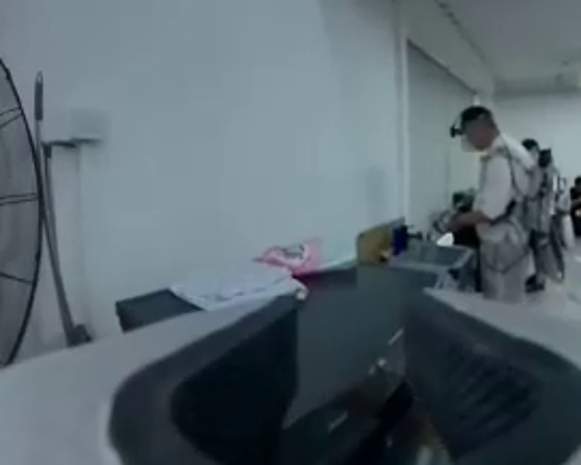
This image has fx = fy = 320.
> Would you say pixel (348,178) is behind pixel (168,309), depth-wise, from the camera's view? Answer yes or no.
yes
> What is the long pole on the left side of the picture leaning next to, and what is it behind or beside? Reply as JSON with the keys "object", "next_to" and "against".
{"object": "long pole", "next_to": "large fan", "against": "white wall"}
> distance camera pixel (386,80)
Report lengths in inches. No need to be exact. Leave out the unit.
74
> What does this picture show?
It shows a white-walled room seen past dark gripper parts, with a large fan at the left edge and people wearing head-mounted gear and harnesses standing at the right.
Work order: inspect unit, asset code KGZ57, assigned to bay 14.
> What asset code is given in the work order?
The asset code is KGZ57.
